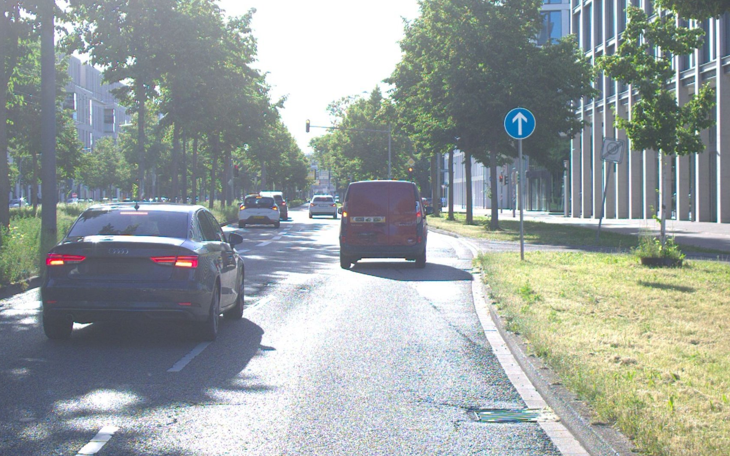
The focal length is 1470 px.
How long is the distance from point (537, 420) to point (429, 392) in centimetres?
135

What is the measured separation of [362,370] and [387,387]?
1.16 metres

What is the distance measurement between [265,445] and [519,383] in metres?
3.73

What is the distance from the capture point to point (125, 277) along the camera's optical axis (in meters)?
13.6

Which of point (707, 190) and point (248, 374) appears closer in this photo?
point (248, 374)

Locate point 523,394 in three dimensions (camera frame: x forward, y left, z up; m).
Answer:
(11.60, -1.25, -1.30)

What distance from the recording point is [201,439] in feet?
29.7

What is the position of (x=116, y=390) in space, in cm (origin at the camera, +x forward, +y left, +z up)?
(1125, 191, -124)

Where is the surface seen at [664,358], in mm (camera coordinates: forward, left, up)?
(12055, -2450, -1064)

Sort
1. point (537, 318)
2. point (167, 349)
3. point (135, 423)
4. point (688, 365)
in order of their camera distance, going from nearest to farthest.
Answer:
point (135, 423), point (688, 365), point (167, 349), point (537, 318)

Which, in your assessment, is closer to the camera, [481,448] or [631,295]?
[481,448]

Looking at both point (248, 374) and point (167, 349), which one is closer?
point (248, 374)

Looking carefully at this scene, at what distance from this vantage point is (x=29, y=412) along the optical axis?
10032 mm

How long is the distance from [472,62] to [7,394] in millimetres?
44954

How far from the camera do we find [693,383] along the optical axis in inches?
402

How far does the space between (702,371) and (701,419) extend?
255 cm

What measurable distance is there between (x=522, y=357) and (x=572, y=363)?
2.22m

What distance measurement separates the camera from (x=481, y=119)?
5731cm

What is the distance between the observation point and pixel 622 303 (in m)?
18.5

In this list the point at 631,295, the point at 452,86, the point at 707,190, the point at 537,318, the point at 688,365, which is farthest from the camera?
the point at 707,190

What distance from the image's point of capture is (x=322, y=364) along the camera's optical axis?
1310 cm

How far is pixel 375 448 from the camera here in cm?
892

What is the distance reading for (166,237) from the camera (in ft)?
45.8
